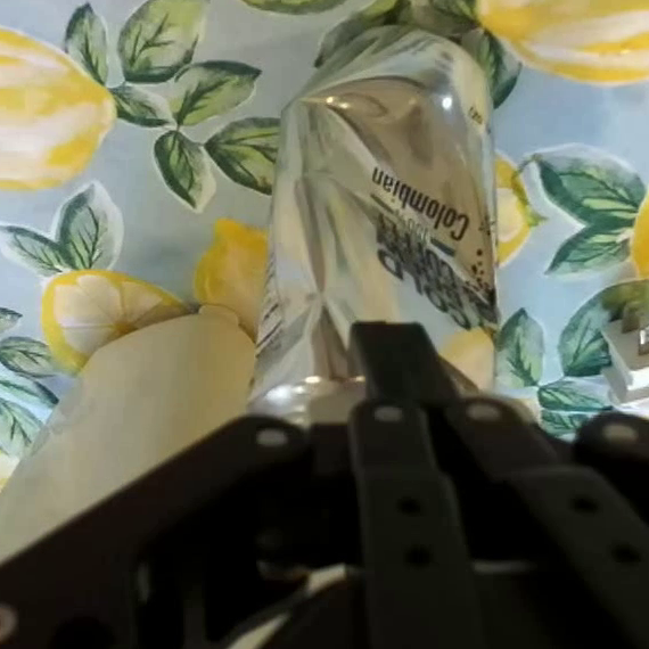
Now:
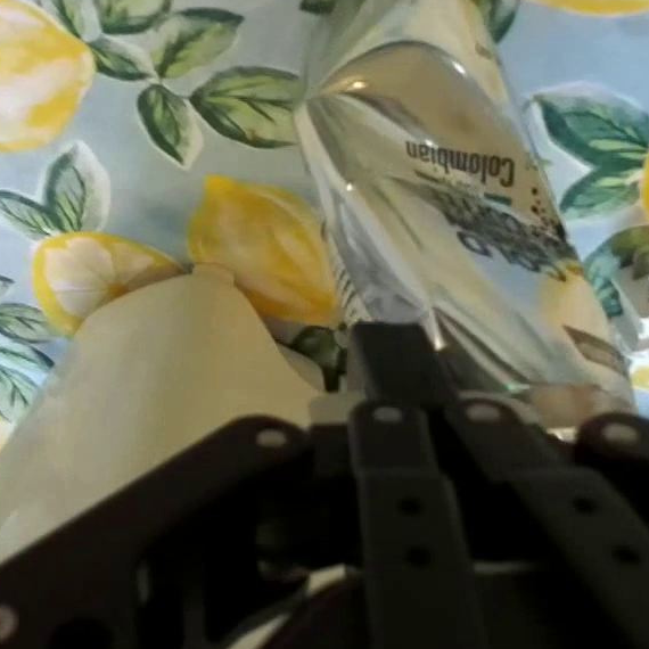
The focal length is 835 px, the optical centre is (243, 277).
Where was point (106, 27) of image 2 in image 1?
[129, 76]
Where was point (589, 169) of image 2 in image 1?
[582, 226]
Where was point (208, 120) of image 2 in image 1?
[222, 166]
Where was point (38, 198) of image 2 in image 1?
[52, 236]
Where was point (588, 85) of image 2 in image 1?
[582, 147]
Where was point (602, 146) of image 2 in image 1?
[595, 205]
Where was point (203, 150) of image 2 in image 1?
[215, 195]
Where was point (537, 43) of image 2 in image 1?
[536, 107]
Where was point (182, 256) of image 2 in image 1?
[189, 297]
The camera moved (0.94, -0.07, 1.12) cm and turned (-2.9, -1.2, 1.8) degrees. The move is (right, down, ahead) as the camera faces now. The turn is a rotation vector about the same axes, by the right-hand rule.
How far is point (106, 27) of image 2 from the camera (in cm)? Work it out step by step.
Same point in image 1: (129, 76)
Lens distortion: small
With the camera's turn undone = (129, 76) rotated by (2.9, 1.2, -1.8) degrees = (138, 35)
Disparity in x = 138 - 106 = 32 px
Pixels from centre = 138 - 243 = -105 px
Depth = (focal length × move right - pixels from centre × move ahead) / disparity = (835 × 0.94 - (-105) × 1.12) / 32 = (784.9 - (-117.6)) / 32 = 902.5 / 32 = 28.2 cm
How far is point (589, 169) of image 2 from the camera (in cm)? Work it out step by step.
Same point in image 1: (582, 226)
Lens distortion: small
With the camera's turn undone = (582, 226) rotated by (2.9, 1.2, -1.8) degrees = (602, 172)
Disparity in x = 602 - 589 = 13 px
Pixels from centre = 602 - 243 = 359 px
Depth = (focal length × move right - pixels from centre × move ahead) / disparity = (835 × 0.94 - 359 × 1.12) / 13 = (784.9 - 402.08) / 13 = 382.82 / 13 = 29.4 cm
